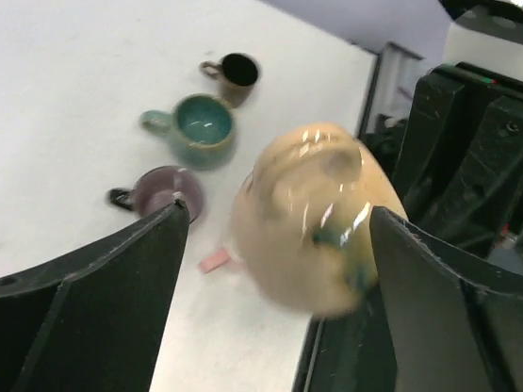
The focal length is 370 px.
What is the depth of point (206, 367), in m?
0.495
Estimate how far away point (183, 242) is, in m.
0.149
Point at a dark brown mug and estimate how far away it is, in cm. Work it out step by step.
Pixel: (236, 72)
Edge pixels: (219, 85), (251, 58)
Apparent size = sqrt((251 - 219)^2 + (85 - 58)^2) = 42 px
True size ≈ 7.1 cm
Distance = focal length * true size / apparent size = 370 * 7.1 / 42 = 62.5 cm
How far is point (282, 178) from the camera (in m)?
0.164
